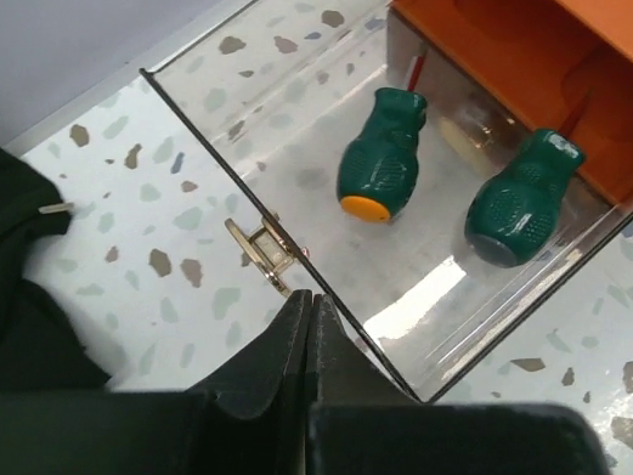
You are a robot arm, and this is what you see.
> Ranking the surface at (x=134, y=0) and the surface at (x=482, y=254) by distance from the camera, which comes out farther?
the surface at (x=134, y=0)
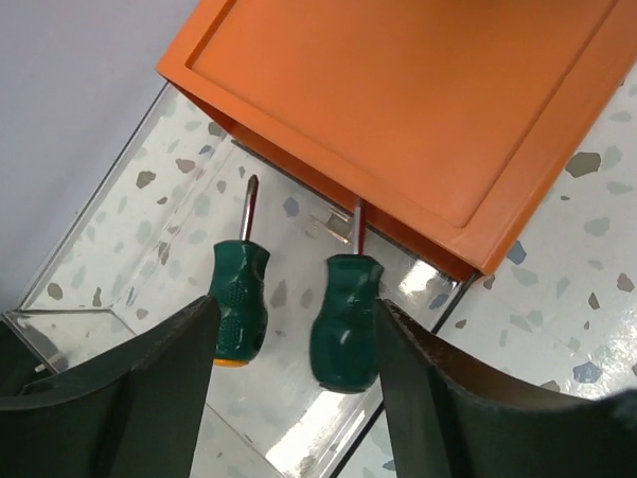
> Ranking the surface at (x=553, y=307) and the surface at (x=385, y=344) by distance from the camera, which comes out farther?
the surface at (x=553, y=307)
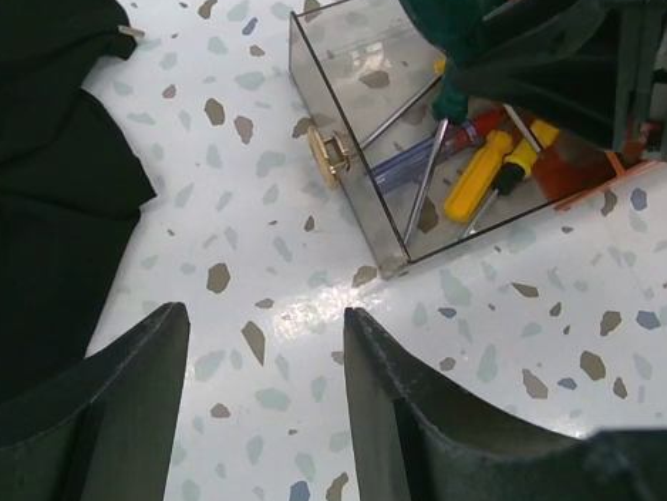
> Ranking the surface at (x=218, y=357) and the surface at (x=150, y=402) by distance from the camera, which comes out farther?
the surface at (x=218, y=357)
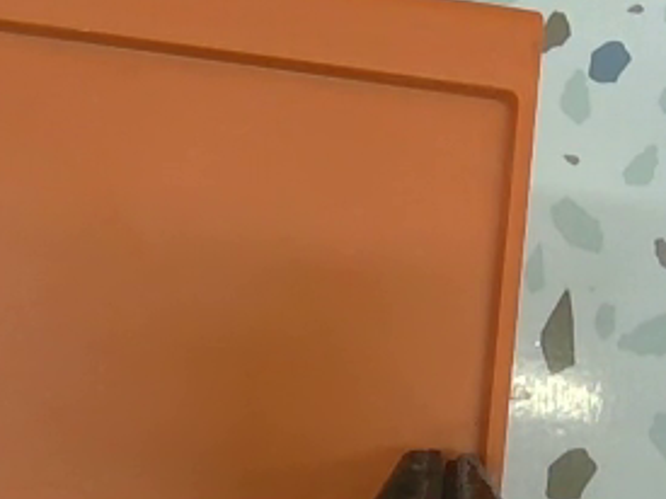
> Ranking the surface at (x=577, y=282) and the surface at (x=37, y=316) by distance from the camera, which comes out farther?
the surface at (x=577, y=282)
